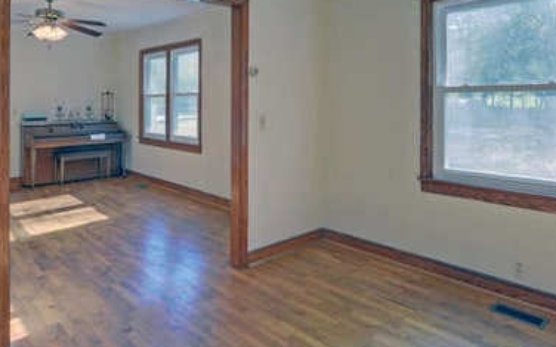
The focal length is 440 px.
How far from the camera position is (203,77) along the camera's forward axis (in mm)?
5944

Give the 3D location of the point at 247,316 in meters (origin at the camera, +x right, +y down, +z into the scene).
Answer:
(-0.20, 0.91, 2.86)

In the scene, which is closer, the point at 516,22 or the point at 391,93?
the point at 516,22

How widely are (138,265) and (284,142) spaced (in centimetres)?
164

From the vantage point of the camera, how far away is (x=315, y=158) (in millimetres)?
4290

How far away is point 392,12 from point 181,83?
381cm

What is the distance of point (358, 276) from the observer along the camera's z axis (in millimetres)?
3511

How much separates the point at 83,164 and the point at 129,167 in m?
0.75

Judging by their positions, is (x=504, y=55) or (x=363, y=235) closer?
(x=504, y=55)

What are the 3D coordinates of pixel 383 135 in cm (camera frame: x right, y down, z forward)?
(91, -33, 380)

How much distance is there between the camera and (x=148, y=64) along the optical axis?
7.19 m

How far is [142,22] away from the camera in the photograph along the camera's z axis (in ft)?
21.8

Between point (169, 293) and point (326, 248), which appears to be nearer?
point (169, 293)

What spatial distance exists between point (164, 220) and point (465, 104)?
11.2ft

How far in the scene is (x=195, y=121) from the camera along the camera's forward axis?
6377 millimetres

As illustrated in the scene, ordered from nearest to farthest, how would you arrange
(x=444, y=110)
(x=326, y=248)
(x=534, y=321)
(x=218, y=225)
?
(x=534, y=321) < (x=444, y=110) < (x=326, y=248) < (x=218, y=225)

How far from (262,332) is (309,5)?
2.90 m

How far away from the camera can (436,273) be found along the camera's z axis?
11.5 feet

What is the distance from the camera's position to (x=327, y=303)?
3057mm

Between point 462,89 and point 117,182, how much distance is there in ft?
18.8

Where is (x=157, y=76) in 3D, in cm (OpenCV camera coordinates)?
(-195, -158, 704)

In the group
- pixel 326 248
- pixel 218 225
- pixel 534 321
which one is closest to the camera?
pixel 534 321

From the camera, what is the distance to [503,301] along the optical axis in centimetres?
308
